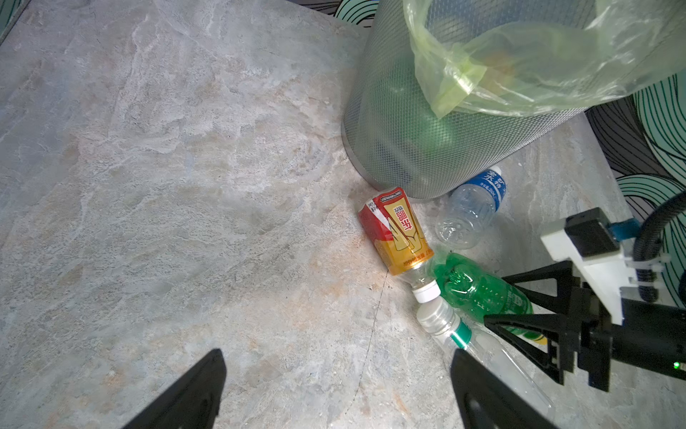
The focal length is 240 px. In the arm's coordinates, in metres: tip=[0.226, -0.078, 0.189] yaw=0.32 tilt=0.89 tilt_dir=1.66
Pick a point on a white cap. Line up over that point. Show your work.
White cap: pixel (427, 292)
Going straight down, the gripper lands at: (287, 340)
Offset right in the picture: about 0.154 m
Offset up in the picture: about 0.046 m
Picture right, in the arm's axes = (cos(yaw), sin(yaw)) = (cos(0.32), sin(0.32)) = (0.949, 0.315)
Picture up, in the arm's axes = (-sin(yaw), cos(yaw)) = (-0.315, 0.949)
Move = offset right * picture right + offset up * picture up = 0.154 * (0.949, 0.315) + 0.046 * (-0.315, 0.949) = (0.132, 0.092) m
Goal = tip + move = (0.226, -0.078) + (0.132, 0.092) = (0.358, 0.014) m
Length of the move = sqrt(0.132^2 + 0.092^2) = 0.161 m
Already lined up (within 0.02 m)? 0.161 >= 0.02, so no
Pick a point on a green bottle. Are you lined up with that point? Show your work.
Green bottle: pixel (477, 292)
Going straight down, the gripper lands at: (287, 340)
Offset right in the picture: about 0.220 m
Offset up in the picture: about 0.047 m
Picture right, in the arm's axes = (cos(yaw), sin(yaw)) = (cos(0.32), sin(0.32)) = (0.949, 0.315)
Picture up, in the arm's axes = (-sin(yaw), cos(yaw)) = (-0.315, 0.949)
Move = offset right * picture right + offset up * picture up = 0.220 * (0.949, 0.315) + 0.047 * (-0.315, 0.949) = (0.194, 0.114) m
Goal = tip + move = (0.226, -0.078) + (0.194, 0.114) = (0.420, 0.036) m
Length of the move = sqrt(0.194^2 + 0.114^2) = 0.225 m
Lined up (within 0.02 m)? 0.225 >= 0.02, so no
